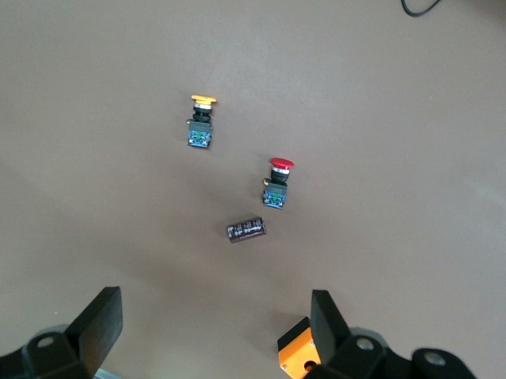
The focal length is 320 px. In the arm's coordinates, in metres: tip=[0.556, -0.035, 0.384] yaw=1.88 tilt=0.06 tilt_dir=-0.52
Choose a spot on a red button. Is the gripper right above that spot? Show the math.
Red button: pixel (282, 164)
Where the gripper would land: (242, 179)
Gap right in the image ≈ 0.066 m
Gap up in the image ≈ 0.029 m
Image right, in the arm's axes = (cos(yaw), sin(yaw)) = (cos(1.88), sin(1.88)) = (-0.304, 0.953)
Image up, in the arm's axes = (-sin(yaw), cos(yaw)) = (-0.953, -0.304)
Move = gap right * image right + gap up * image up = 0.066 * (-0.304, 0.953) + 0.029 * (-0.953, -0.304) = (-0.048, 0.054) m
Target = tip + move = (0.556, -0.035) + (-0.048, 0.054) = (0.508, 0.019) m
Distance to move = sqrt((-0.048)^2 + 0.054^2) = 0.072 m
Lined up (within 0.02 m)? 0.072 >= 0.02, so no
